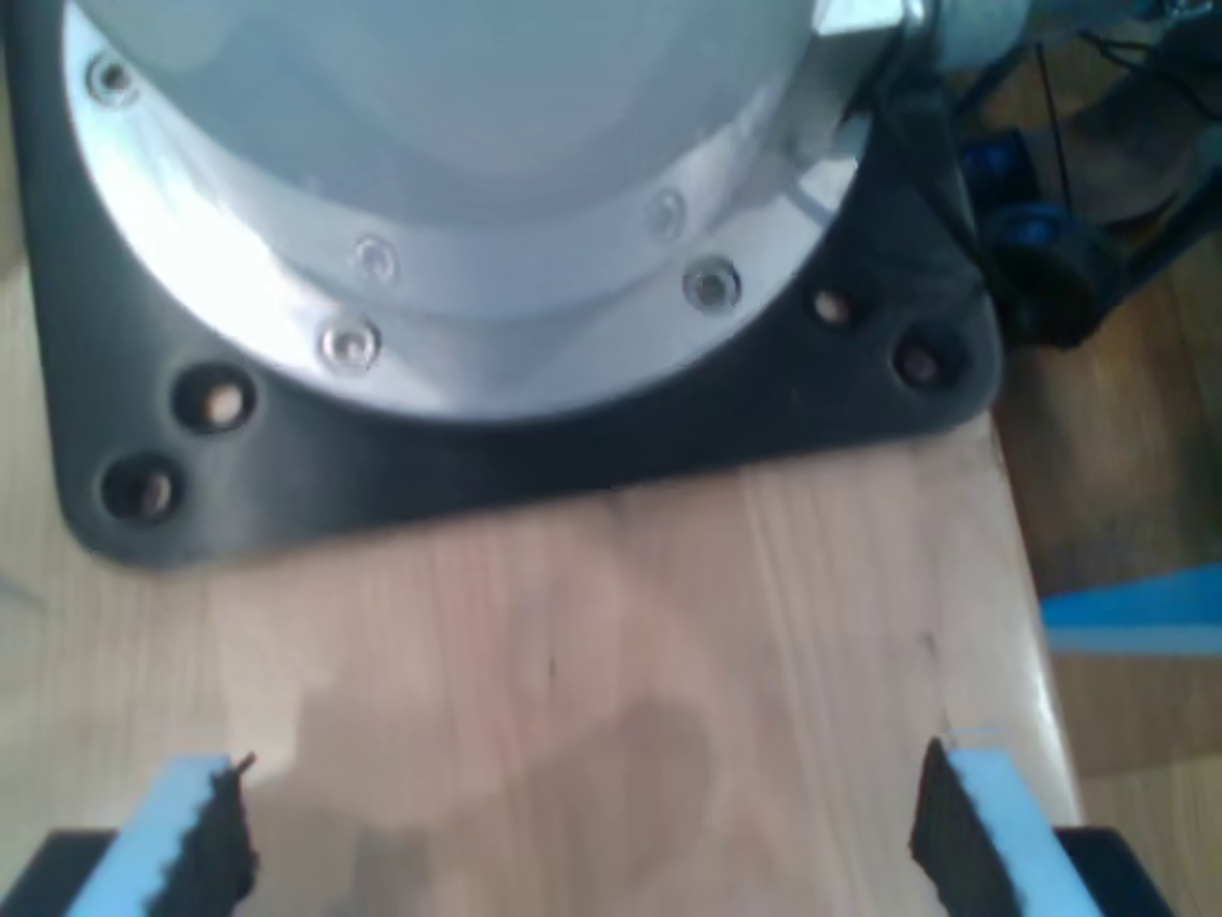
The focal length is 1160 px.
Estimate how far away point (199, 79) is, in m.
0.12
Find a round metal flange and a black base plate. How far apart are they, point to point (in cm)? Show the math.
Round metal flange: pixel (287, 268), depth ≈ 17.3 cm
Black base plate: pixel (312, 469), depth ≈ 18.1 cm
Gap in the image plane ≈ 3.0 cm
Depth gap = 18.1 - 17.3 = 0.8 cm
Straight-line distance = √(gap in the image plane² + depth gap²) = √(3.0² + 0.8²) = 3.1 cm
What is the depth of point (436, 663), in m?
0.18
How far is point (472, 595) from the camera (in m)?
0.18
